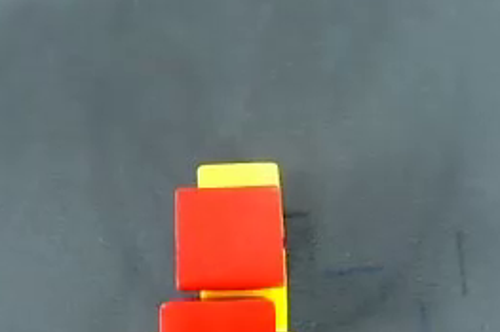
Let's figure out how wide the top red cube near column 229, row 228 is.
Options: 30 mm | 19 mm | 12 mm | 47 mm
30 mm
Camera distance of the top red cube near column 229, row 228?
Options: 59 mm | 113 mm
113 mm
